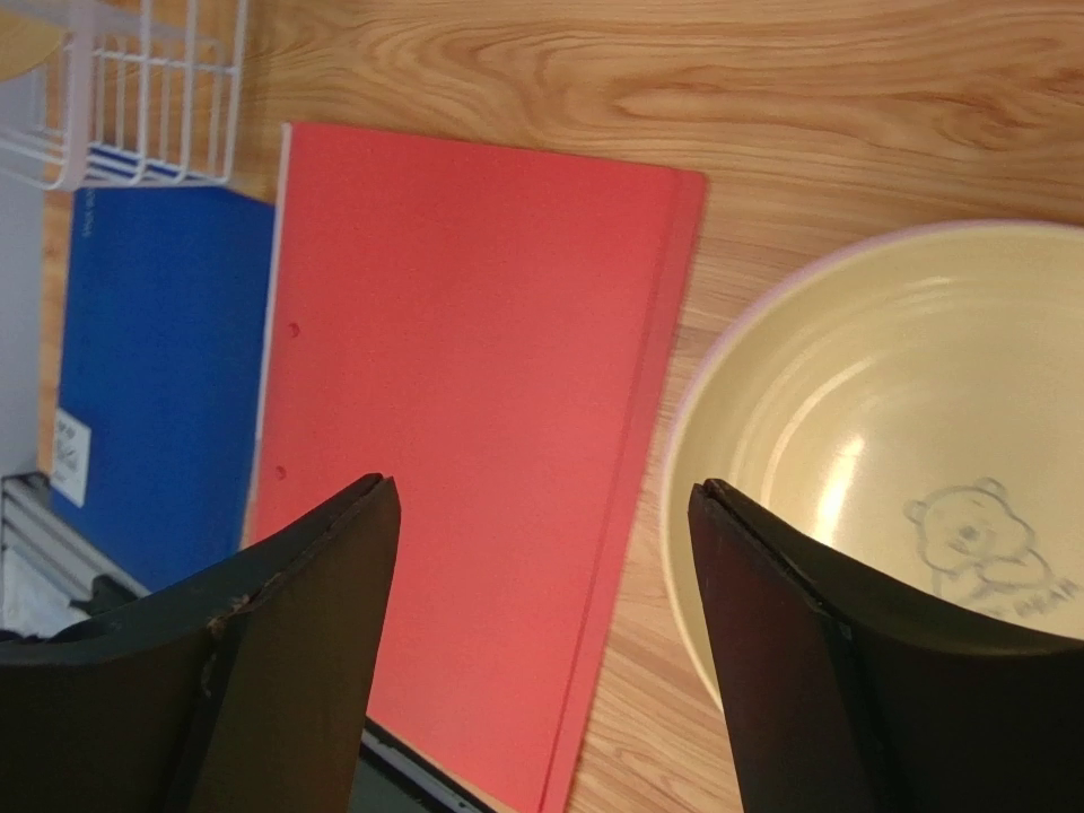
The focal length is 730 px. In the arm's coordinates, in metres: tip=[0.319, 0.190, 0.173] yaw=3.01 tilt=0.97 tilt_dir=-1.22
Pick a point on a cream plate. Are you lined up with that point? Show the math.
Cream plate: pixel (999, 440)
Going straight down, the gripper lands at: (775, 425)
Error right in the picture: about 0.074 m
Error up in the picture: about -0.002 m
Picture right, in the arm's axes = (cos(yaw), sin(yaw)) = (cos(3.01), sin(3.01)) = (-0.991, 0.131)
Picture up, in the arm's axes = (-sin(yaw), cos(yaw)) = (-0.131, -0.991)
Move = error right * picture right + error up * picture up = 0.074 * (-0.991, 0.131) + (-0.002) * (-0.131, -0.991) = (-0.073, 0.012) m
Target = tip + move = (0.319, 0.190) + (-0.073, 0.012) = (0.246, 0.202) m
Distance to move = sqrt((-0.073)^2 + 0.012^2) = 0.074 m
Lined up (within 0.02 m)? 0.074 >= 0.02, so no
